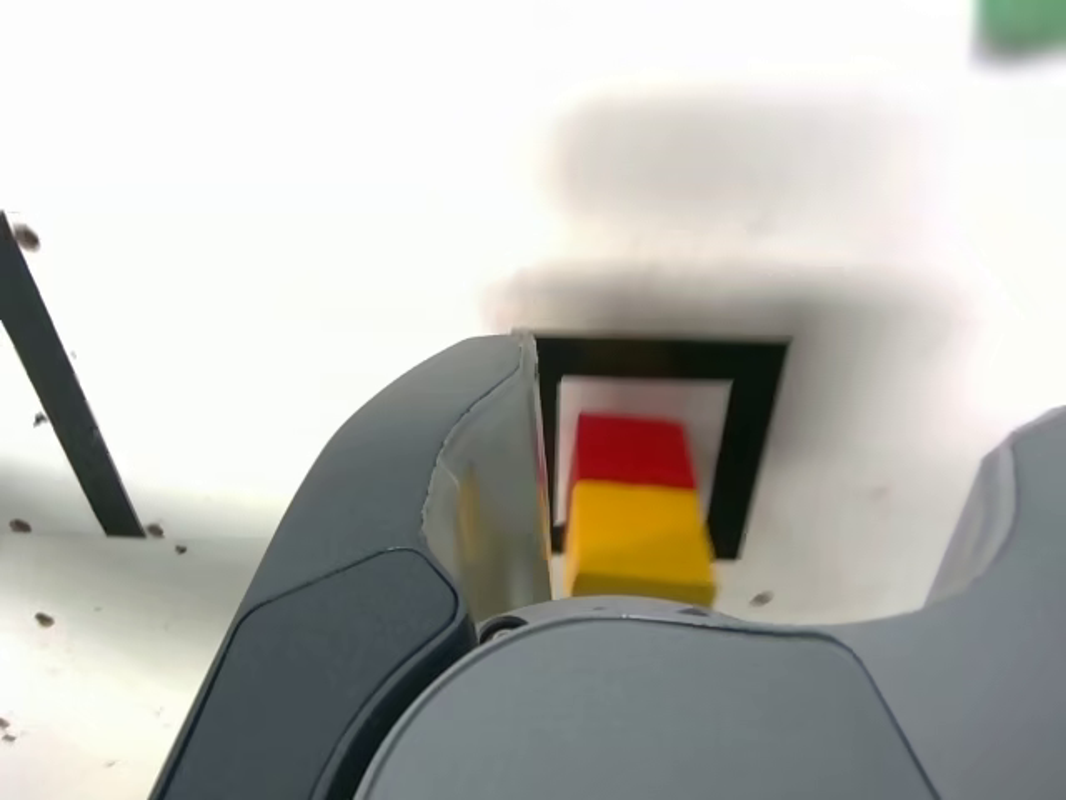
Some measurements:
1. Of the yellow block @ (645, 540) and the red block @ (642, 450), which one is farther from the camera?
red block
